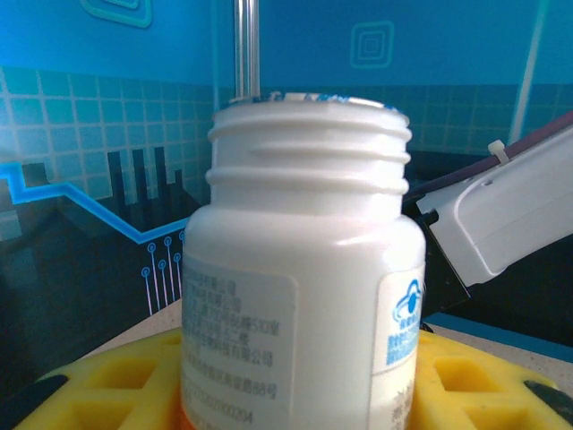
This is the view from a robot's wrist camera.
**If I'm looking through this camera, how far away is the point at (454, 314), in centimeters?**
65.7 cm

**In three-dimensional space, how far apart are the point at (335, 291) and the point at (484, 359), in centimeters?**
4.4 cm

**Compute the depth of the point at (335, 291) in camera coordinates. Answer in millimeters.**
50 mm

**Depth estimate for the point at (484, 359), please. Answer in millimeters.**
71 mm

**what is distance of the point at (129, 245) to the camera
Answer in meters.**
0.569 m

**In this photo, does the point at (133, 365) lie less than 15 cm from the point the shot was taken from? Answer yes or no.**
yes

